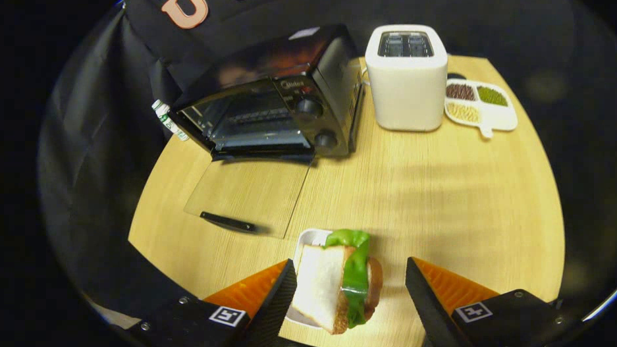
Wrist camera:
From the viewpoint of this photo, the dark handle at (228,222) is 0.345 m away.
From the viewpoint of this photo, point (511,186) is 0.233 m away.
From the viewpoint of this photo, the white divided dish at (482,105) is 0.305 m away.
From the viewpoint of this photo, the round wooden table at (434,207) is 0.273 m away.
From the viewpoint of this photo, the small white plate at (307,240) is 0.280 m away.
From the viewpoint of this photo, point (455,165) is 0.293 m away.
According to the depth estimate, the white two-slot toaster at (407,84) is 0.262 m from the camera.
